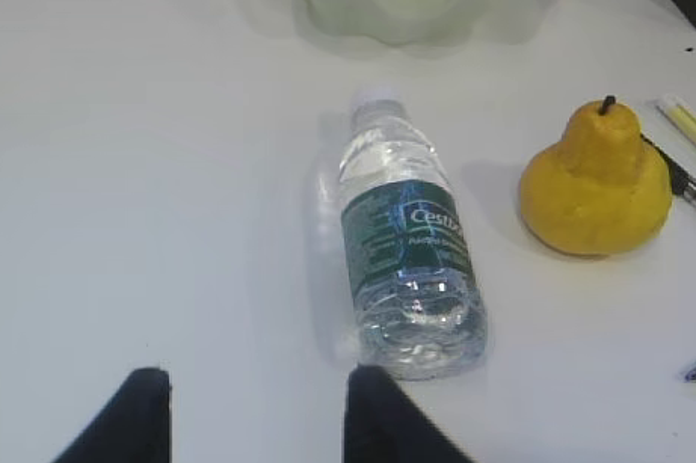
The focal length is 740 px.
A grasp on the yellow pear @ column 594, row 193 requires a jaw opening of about 0.07m.
